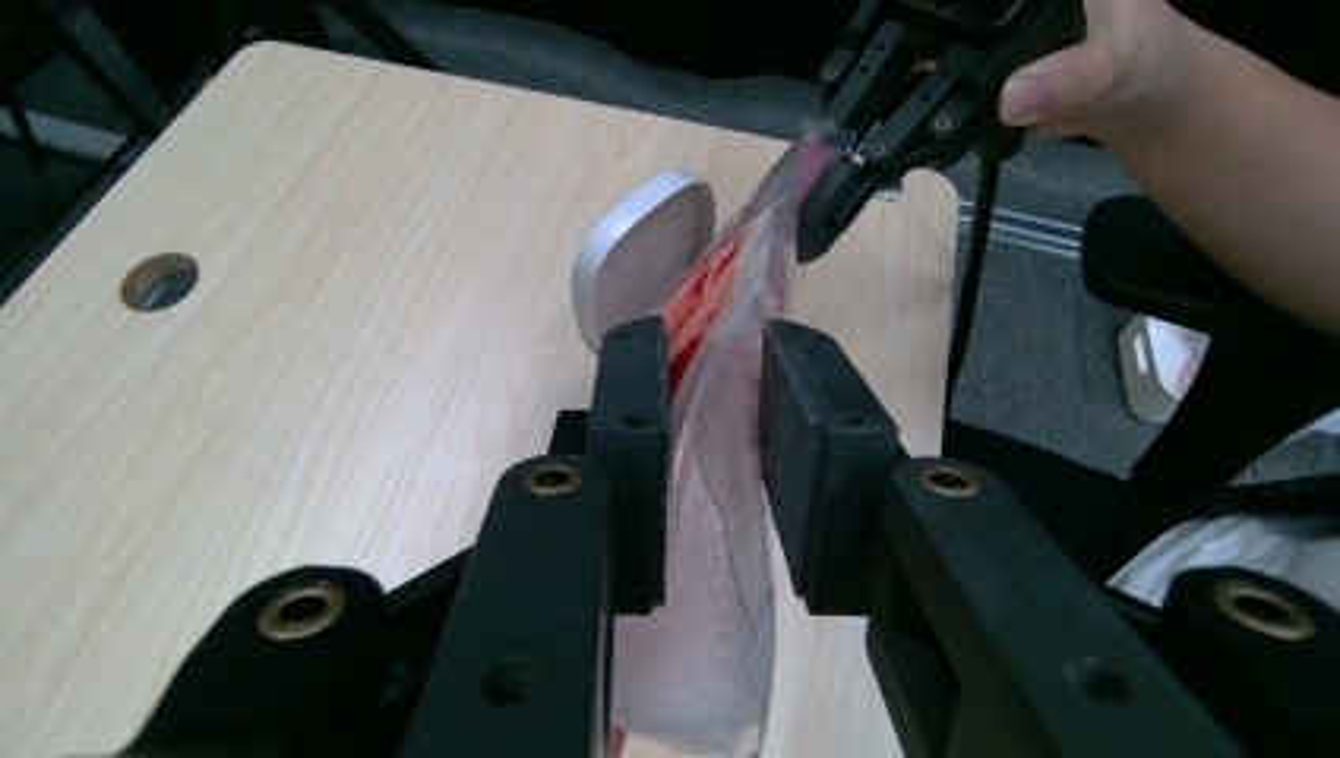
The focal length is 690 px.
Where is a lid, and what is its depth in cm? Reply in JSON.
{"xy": [649, 238], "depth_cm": 27.6}
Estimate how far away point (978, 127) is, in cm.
26.5
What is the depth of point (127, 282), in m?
0.453
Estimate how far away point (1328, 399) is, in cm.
41.1
